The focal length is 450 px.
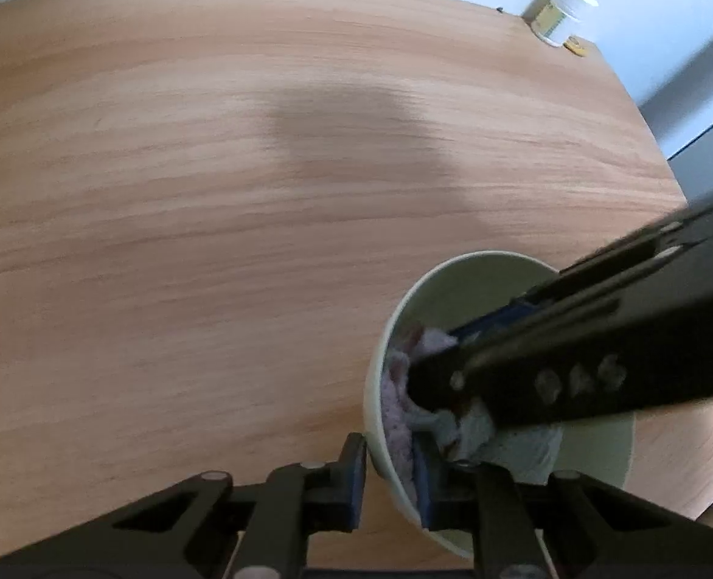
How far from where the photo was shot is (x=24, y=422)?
146 mm

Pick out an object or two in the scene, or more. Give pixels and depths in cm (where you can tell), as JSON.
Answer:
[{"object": "small white-capped jar", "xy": [559, 15], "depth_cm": 41.4}, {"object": "pale green bowl", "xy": [452, 295]}, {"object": "cloth", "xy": [397, 404]}]

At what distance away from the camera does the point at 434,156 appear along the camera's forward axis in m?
0.295

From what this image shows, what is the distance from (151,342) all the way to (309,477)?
115 mm

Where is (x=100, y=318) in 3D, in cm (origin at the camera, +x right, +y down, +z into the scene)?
(-11.1, 1.0, 17.7)

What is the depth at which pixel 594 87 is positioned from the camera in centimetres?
45.7

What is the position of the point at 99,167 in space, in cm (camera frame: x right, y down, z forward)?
(-13.4, -6.6, 20.7)

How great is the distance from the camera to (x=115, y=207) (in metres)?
0.202

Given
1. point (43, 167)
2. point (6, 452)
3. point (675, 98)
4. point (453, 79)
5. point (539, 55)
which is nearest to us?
point (6, 452)

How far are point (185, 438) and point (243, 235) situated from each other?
100 millimetres

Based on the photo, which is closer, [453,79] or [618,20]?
[453,79]

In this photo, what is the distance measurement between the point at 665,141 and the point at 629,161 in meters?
0.332

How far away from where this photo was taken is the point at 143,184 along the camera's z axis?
0.697 ft

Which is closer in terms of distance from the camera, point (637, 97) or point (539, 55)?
point (539, 55)

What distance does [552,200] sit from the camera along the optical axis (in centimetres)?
32.6

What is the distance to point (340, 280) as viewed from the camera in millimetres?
228

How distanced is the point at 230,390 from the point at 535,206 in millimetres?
246

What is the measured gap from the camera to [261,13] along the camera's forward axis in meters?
0.309
